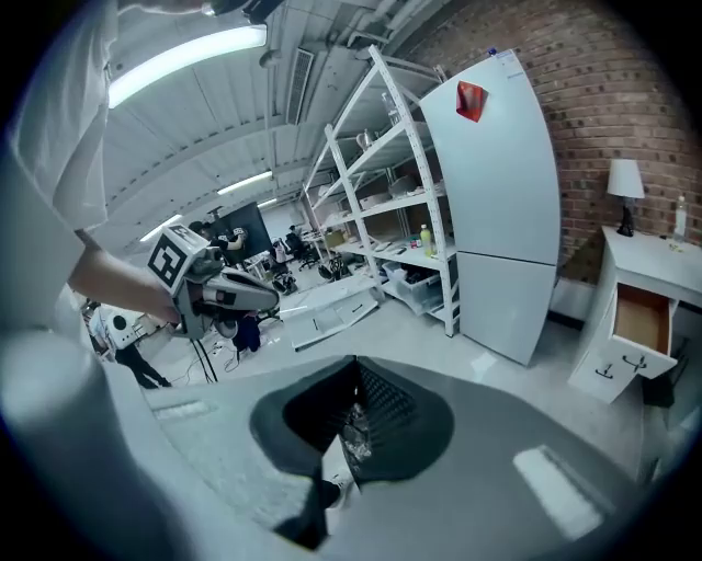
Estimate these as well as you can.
depth to the spot at x=429, y=185 - 78 cm
distance camera to the spot at x=353, y=133 - 141 cm
the spot at x=240, y=368 to the spot at x=215, y=274 depth separation - 135 cm
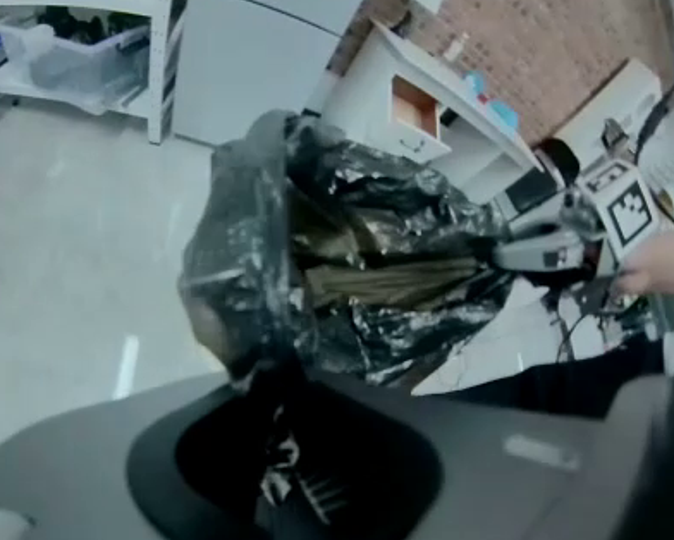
depth to the spot at x=392, y=138 - 101 cm
distance camera to the spot at x=136, y=121 - 88 cm
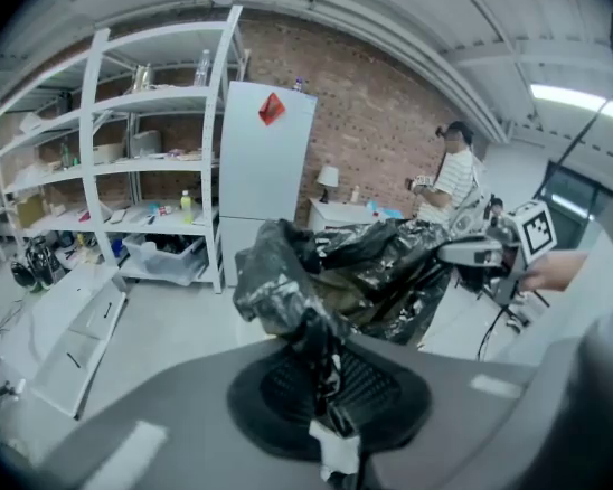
depth to the spot at x=312, y=227 - 174 cm
distance camera to the spot at x=166, y=236 - 121 cm
